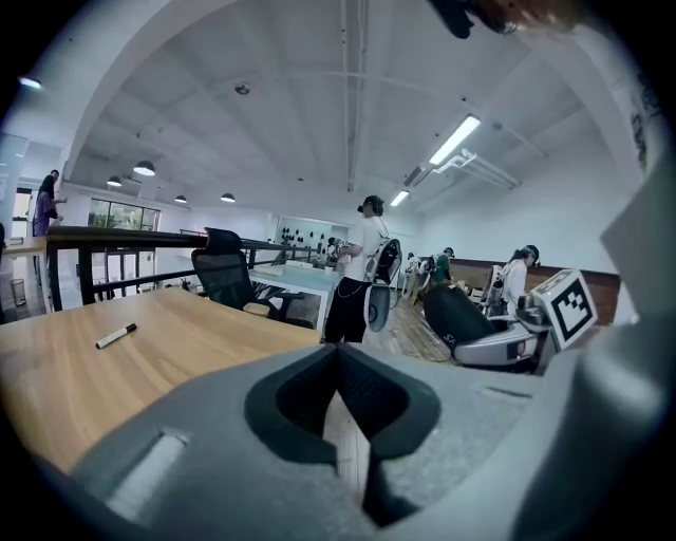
| camera-to-surface at <355, 150> distance | 9.8 ft |
| camera-to-surface at <288, 183> distance | 15.7 ft |
| camera-to-surface at <196, 253> distance | 2.4 ft |
